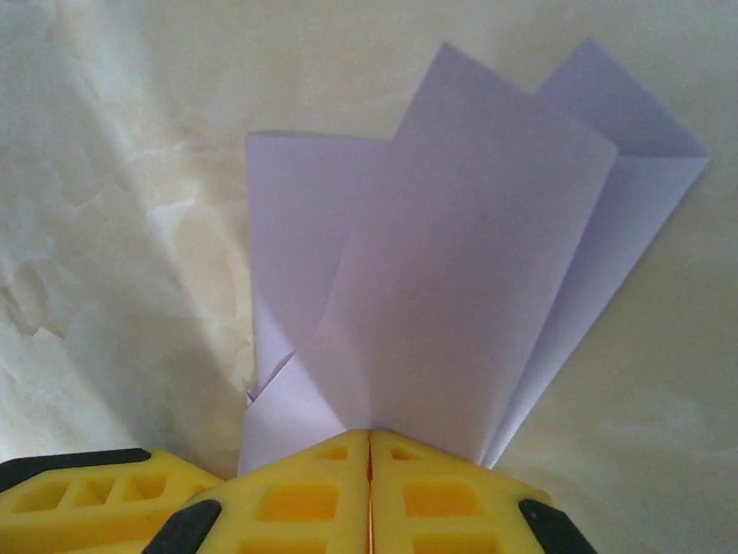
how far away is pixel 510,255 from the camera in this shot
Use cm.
6.8 centimeters
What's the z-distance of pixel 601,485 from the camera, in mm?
71 millimeters
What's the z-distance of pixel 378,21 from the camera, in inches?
2.8 inches
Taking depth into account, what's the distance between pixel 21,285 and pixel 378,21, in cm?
16.8 centimeters
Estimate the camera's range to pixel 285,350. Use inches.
3.9 inches
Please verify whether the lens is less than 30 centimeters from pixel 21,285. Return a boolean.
True
